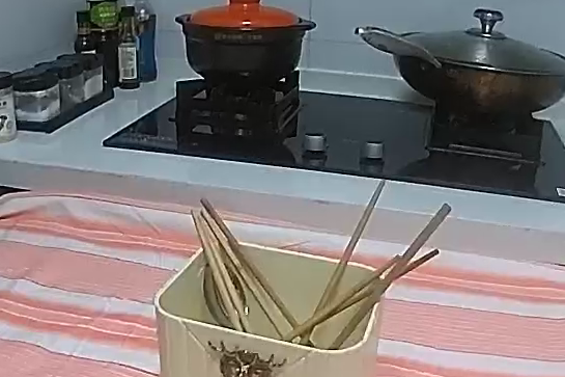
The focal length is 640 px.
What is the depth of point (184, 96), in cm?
109.5
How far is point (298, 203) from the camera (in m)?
0.83
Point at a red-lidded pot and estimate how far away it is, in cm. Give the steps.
Location: (242, 38)
Opposite edges: (185, 37), (303, 37)
Apparent size = 303 - 185 = 118 px
Actual size ≈ 20.2 cm
Distance from the camera = focal length × actual size / apparent size = 640 × 20.2 / 118 = 109.6 cm
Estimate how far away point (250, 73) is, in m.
1.07
